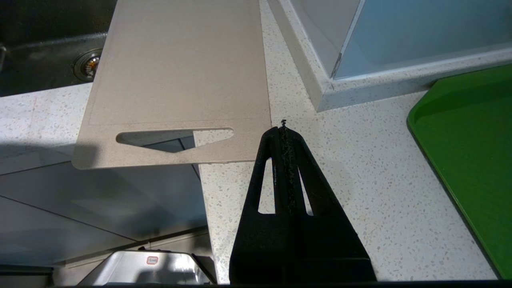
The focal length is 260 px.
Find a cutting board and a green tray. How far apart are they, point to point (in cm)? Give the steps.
Cutting board: at (180, 80), depth ≈ 38.2 cm
Green tray: at (459, 119), depth ≈ 36.4 cm
Offset across the image ≈ 40.7 cm
Depth offset = 38.2 - 36.4 = 1.8 cm
Straight-line distance = √(offset across the image² + depth offset²) = √(40.7² + 1.8²) = 40.7 cm
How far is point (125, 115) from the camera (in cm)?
35.3
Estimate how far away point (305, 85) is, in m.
0.381
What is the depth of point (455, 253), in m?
0.278
